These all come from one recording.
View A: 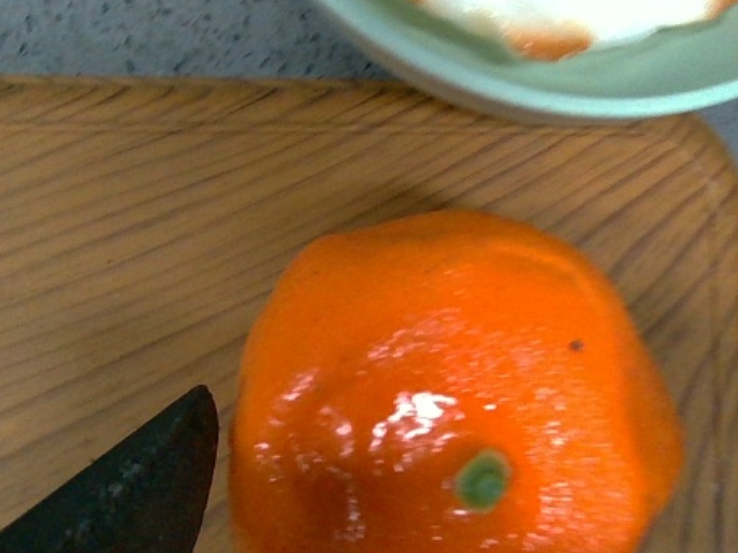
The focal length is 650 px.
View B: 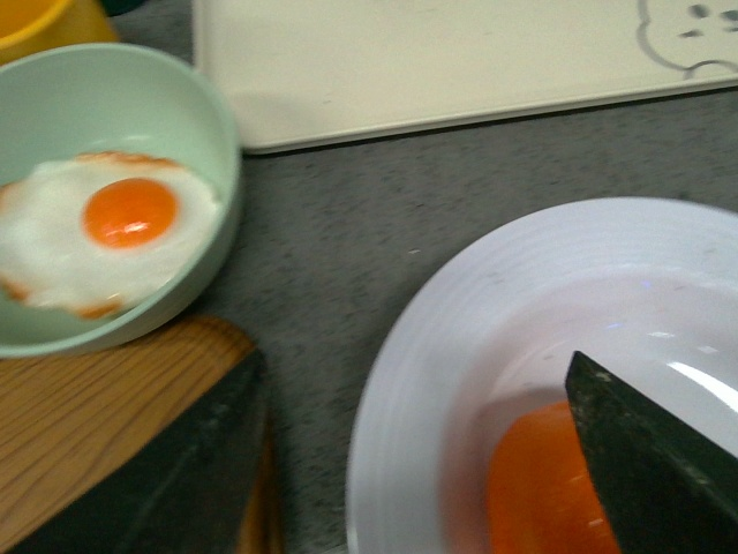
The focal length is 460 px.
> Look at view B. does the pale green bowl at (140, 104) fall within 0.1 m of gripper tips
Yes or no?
no
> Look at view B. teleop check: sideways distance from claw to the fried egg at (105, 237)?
left by 0.121 m
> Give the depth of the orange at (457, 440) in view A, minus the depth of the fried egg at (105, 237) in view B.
-0.111 m
